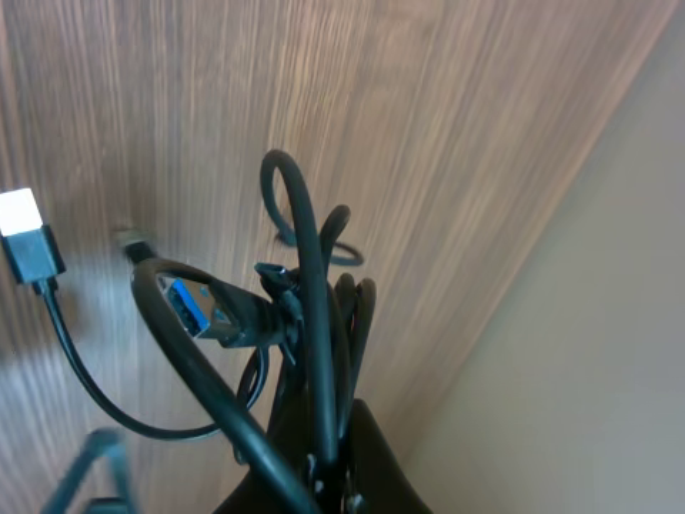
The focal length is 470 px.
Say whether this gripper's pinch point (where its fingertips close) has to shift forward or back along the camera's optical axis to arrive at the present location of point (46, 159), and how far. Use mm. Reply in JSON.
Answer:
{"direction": "forward", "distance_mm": 115}

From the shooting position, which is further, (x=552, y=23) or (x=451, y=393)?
(x=451, y=393)

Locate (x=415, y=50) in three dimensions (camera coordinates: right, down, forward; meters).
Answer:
(0.045, -0.128, 0.288)

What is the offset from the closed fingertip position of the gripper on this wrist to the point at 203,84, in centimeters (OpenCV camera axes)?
(-6.6, -12.0, 13.4)

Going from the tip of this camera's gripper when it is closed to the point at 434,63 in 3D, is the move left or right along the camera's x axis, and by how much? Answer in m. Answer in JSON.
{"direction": "right", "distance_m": 0.063}

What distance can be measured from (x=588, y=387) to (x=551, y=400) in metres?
0.061

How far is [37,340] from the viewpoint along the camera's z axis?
10.60 inches

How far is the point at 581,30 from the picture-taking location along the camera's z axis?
14.27 inches

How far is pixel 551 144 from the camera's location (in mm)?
444

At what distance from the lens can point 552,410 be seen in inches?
24.05

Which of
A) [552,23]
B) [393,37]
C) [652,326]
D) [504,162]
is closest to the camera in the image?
[393,37]

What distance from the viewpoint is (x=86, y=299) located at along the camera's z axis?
26.9 cm

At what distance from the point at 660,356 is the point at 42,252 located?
0.563 metres

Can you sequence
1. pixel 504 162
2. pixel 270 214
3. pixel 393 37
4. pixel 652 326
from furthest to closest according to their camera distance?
pixel 652 326 > pixel 504 162 > pixel 270 214 > pixel 393 37

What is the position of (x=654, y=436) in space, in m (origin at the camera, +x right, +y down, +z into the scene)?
(0.342, 0.197, 0.510)

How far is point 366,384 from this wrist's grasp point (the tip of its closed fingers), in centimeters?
48.0

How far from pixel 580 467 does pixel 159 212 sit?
60.4cm

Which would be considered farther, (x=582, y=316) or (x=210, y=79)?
(x=582, y=316)

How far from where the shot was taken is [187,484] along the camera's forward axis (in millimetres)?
477

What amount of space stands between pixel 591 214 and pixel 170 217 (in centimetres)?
45.6

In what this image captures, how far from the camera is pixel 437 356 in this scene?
62.6 centimetres

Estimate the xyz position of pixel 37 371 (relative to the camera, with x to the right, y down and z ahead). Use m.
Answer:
(-0.191, 0.072, 0.283)

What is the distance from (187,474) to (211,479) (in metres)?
0.042

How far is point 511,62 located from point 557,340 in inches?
14.84

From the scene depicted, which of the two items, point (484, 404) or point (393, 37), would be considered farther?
point (484, 404)

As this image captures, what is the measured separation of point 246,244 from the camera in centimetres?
31.2

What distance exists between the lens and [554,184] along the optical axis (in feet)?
1.645
